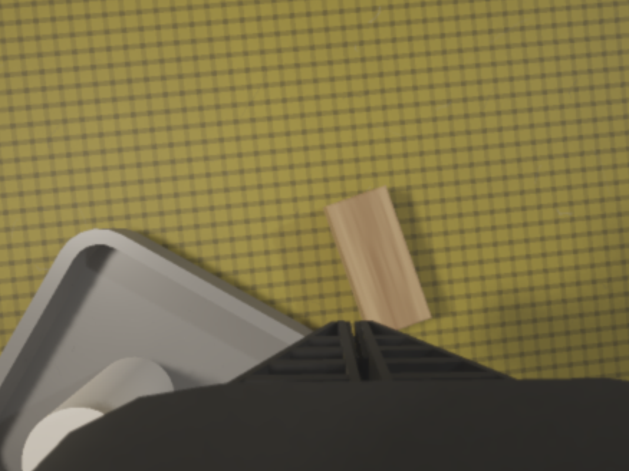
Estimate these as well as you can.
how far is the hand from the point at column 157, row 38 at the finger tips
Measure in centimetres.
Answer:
21 centimeters
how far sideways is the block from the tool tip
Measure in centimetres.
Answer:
2 centimeters to the right
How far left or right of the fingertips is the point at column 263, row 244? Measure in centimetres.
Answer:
4 centimeters to the left
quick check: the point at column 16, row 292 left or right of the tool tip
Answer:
Left
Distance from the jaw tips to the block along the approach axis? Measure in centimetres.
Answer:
11 centimeters
